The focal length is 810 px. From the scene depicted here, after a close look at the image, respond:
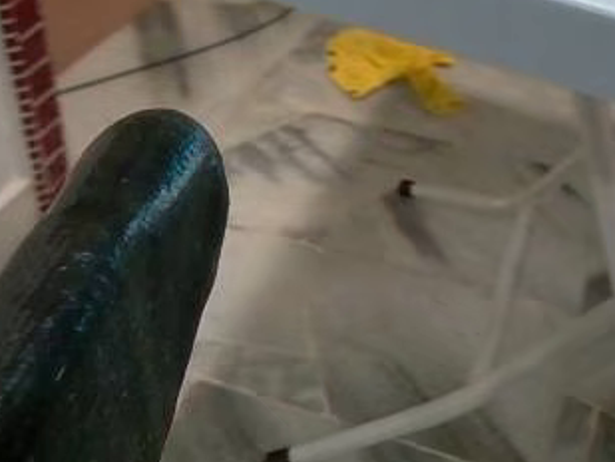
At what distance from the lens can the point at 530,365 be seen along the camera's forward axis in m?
0.80

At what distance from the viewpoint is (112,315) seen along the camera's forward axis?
7.2 centimetres

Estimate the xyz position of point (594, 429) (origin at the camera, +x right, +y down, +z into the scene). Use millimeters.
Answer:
(353, 244, 986)

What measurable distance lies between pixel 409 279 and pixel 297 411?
24.8cm

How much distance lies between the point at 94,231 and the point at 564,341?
0.74 metres

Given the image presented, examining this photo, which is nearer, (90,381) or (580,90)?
(90,381)

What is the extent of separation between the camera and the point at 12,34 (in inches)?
38.39

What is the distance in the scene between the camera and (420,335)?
3.505 feet

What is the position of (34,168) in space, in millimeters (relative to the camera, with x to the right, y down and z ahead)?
(-348, -84, 1108)

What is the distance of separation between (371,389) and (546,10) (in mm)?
754

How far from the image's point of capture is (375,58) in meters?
1.44

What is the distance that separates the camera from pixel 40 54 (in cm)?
102.8

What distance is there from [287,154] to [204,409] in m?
0.45

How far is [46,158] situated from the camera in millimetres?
1113

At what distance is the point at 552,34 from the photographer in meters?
0.32

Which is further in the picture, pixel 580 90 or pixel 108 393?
pixel 580 90

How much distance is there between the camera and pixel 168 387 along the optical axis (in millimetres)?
89

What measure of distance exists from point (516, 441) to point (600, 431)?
109 mm

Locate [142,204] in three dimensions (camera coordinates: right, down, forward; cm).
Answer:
(-1.6, -0.3, 8.3)

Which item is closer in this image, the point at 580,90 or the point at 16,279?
the point at 16,279

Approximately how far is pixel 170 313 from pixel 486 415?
963mm
